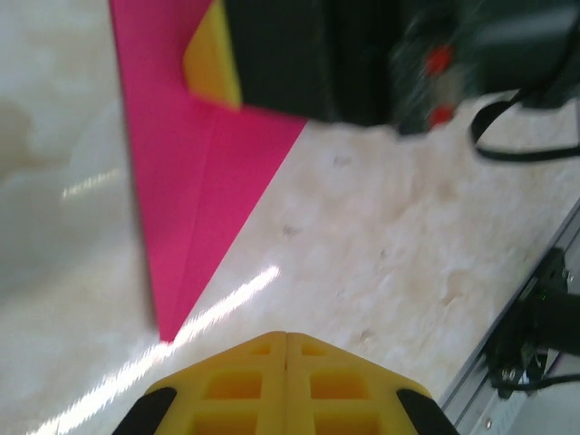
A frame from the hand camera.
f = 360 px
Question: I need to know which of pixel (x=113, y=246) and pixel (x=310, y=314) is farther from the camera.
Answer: pixel (x=310, y=314)

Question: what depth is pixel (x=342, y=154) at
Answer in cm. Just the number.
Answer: 20.6

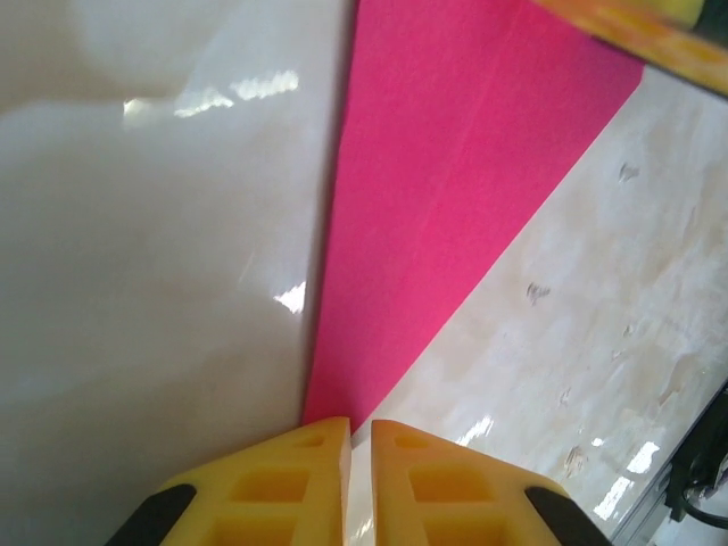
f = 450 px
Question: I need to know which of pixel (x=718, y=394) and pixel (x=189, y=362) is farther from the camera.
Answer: pixel (x=718, y=394)

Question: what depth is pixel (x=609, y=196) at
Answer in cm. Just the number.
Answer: 13.6

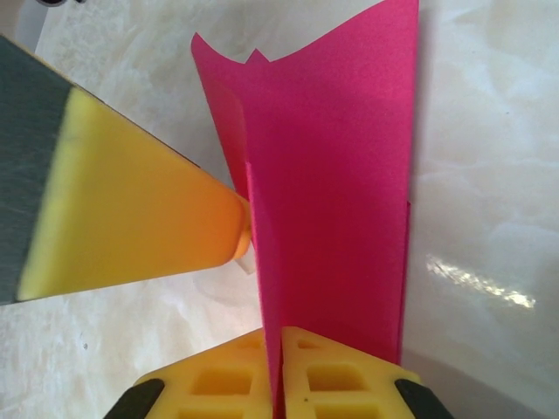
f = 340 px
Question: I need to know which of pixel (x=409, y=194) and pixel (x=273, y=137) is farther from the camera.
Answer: pixel (x=273, y=137)

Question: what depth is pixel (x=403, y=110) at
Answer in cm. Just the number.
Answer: 9.1

